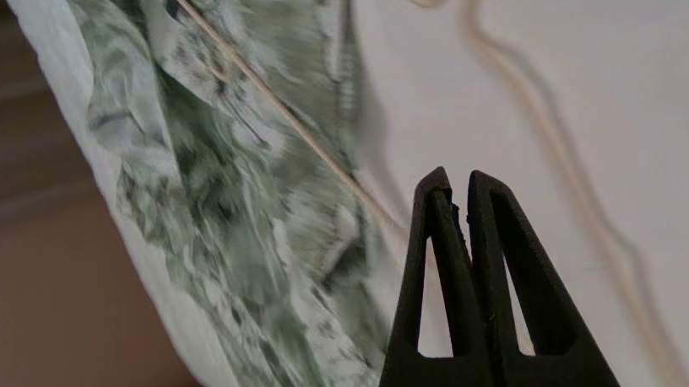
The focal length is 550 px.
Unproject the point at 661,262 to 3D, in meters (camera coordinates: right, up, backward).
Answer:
(0.094, -0.021, -0.150)

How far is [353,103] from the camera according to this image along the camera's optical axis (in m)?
0.26

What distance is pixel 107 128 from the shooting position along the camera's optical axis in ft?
1.93

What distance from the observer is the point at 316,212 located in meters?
0.31

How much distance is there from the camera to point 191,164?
1.471 feet

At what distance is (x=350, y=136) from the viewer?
0.869ft

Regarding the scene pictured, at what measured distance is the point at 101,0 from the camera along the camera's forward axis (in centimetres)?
39.1

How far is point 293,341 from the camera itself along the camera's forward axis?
0.43 meters

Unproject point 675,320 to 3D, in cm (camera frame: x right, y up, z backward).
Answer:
(10.1, -3.9, -15.2)

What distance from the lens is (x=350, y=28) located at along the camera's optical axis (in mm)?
241

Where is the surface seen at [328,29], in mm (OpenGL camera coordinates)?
(-6, 71, -241)

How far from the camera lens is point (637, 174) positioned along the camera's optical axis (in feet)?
0.48
